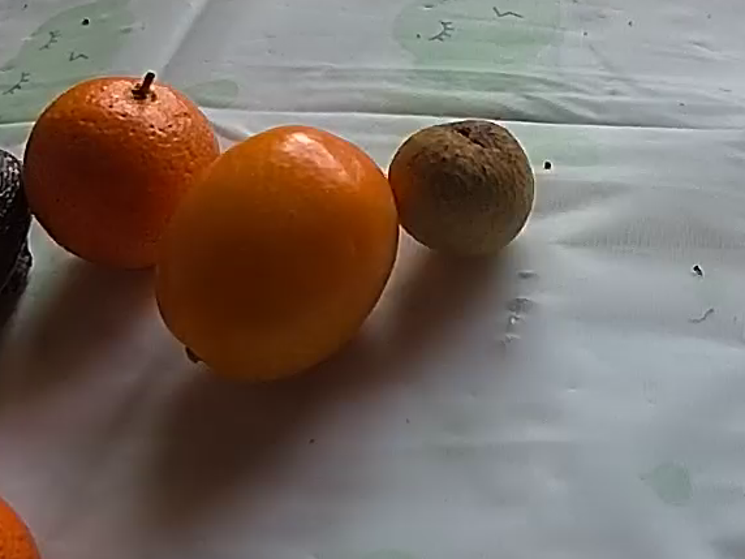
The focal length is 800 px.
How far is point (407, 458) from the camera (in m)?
0.128
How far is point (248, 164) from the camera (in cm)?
12.1
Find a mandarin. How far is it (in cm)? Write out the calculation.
Pixel: (279, 253)
Edges: (205, 363), (351, 144)
Size in the image = sqrt((351 - 205)**2 + (363 - 144)**2) = 263 px
Actual size ~ 4.2 cm
Depth = focal length * actual size / size in the image = 800 * 4.2 / 263 = 12.8 cm
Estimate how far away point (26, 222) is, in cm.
14.1
